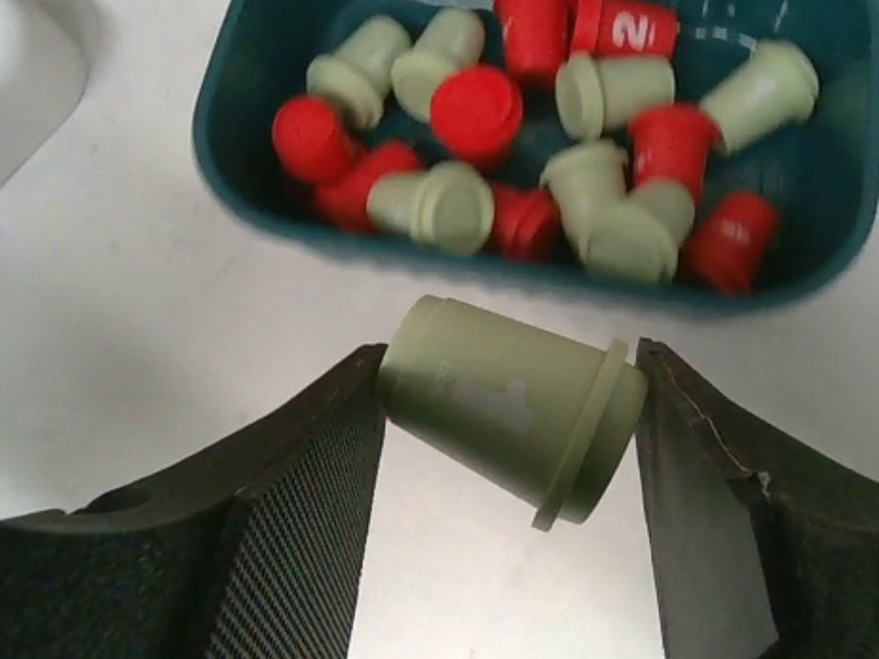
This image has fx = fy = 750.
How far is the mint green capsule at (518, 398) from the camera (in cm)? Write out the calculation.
Real size ≈ 4.6 cm
Endpoints: (400, 327), (620, 459)
Size in the image = sqrt((620 - 400)^2 + (459 - 327)^2) = 257 px
Depth = focal length * real size / size in the image = 750 * 4.6 / 257 = 13.4 cm
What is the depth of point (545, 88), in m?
0.330
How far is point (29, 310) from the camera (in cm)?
32.1
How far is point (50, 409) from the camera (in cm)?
30.7
